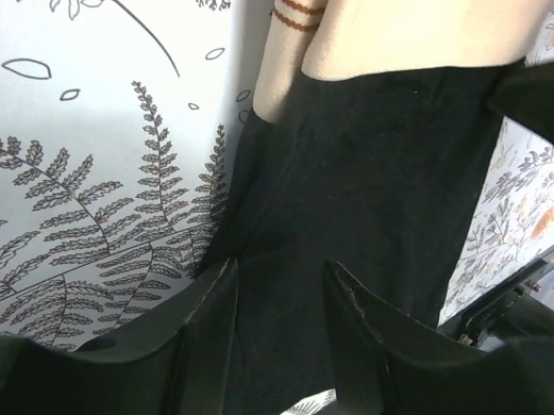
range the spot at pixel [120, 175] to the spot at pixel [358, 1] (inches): 2.9
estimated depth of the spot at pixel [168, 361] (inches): 2.5
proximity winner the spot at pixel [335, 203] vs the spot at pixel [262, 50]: spot at pixel [262, 50]
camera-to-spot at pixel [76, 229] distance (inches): 4.3
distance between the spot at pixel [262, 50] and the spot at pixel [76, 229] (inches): 2.8
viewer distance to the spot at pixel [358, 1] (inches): 4.0
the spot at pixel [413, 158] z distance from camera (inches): 7.0
